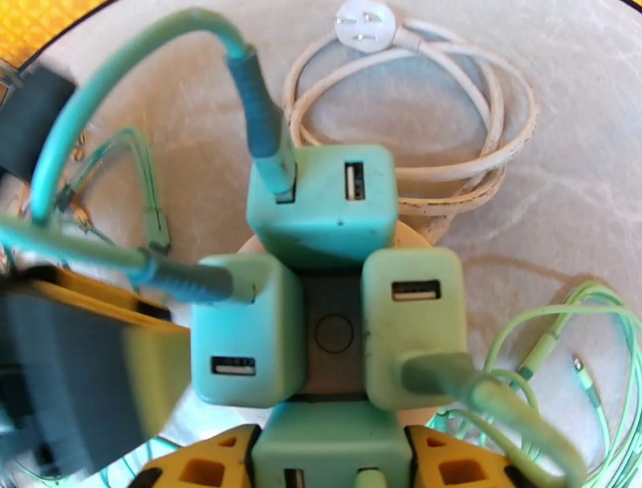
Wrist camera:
point (284, 339) z-depth: 8.1 cm
point (353, 302) z-depth: 11.0 cm
point (354, 70) z-depth: 17.0 cm
point (441, 372) z-depth: 6.2 cm
